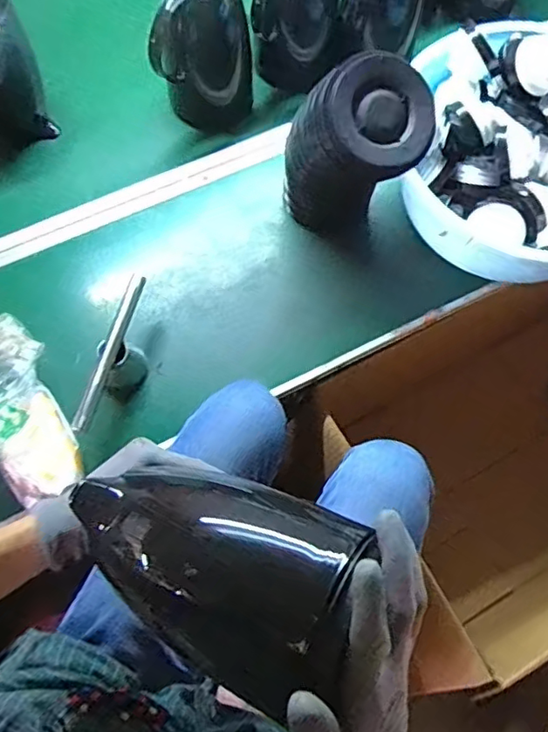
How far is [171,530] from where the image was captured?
46.8 centimetres

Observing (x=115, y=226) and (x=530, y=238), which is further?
(x=115, y=226)

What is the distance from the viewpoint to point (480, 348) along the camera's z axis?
115.5 cm

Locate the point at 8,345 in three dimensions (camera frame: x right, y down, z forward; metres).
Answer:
(-0.304, -0.023, 0.662)

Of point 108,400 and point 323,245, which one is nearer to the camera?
point 108,400

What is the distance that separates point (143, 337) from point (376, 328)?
0.319m

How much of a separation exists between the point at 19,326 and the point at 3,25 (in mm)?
411

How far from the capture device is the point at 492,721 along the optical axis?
116.9cm

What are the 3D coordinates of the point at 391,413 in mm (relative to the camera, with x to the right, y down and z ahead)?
(220, 89, 1087)

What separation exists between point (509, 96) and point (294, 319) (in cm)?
40.5

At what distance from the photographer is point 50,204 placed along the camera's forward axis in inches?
37.22

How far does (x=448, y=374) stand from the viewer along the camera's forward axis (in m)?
1.131

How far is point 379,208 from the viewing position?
2.665 feet

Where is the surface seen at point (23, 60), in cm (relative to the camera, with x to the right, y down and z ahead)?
(-37.2, -45.2, 85.9)

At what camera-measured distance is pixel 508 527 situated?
106.1cm

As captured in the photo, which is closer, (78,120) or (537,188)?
(537,188)

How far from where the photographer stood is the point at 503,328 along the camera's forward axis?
1.144 metres

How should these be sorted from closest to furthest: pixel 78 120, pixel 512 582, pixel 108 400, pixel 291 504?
1. pixel 291 504
2. pixel 108 400
3. pixel 78 120
4. pixel 512 582

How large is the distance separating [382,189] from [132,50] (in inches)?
24.65

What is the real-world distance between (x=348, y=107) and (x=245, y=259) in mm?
268

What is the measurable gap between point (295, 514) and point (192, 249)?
0.456m

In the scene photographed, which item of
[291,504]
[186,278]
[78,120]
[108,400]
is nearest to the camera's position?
[291,504]

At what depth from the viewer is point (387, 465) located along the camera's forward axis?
0.583 m
